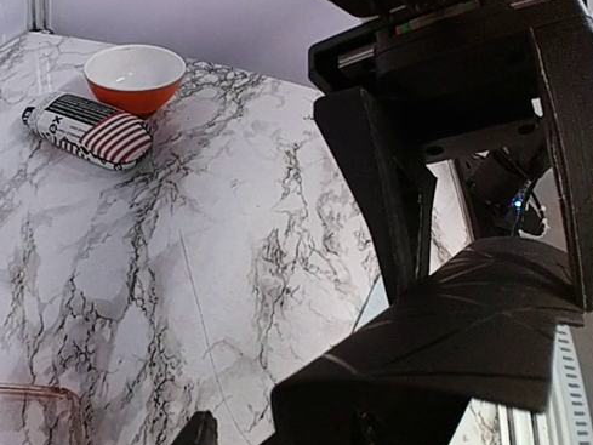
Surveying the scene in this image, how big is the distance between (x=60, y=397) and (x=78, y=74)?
428 mm

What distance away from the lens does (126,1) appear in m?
0.573

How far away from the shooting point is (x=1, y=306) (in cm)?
24.7

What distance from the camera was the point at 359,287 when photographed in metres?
0.350

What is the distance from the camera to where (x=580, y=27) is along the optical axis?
0.277 feet

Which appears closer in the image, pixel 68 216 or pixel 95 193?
pixel 68 216

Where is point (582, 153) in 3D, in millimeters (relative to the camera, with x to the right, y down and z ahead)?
(75, -17, 88)

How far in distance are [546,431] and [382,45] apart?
13.97 inches

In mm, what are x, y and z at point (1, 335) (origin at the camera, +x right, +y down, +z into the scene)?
(-210, 82, 233)

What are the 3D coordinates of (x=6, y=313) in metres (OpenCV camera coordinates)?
(-0.213, 0.068, 0.245)

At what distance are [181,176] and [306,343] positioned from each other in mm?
202

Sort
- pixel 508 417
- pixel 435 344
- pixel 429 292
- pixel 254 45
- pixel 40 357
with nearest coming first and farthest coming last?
pixel 435 344, pixel 429 292, pixel 40 357, pixel 508 417, pixel 254 45

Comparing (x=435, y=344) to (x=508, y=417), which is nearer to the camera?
(x=435, y=344)

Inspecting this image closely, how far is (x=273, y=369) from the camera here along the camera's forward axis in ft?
0.916

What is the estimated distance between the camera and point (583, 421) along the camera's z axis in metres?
0.300

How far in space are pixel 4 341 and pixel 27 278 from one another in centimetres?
5.7

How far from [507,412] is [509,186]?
269mm

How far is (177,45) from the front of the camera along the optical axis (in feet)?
2.036

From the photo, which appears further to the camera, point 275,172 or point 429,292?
point 275,172

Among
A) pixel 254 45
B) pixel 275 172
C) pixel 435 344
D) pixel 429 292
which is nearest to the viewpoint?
pixel 435 344

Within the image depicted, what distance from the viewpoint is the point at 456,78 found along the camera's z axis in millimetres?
118

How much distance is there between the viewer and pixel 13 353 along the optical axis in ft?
0.749

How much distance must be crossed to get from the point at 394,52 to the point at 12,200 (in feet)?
1.155
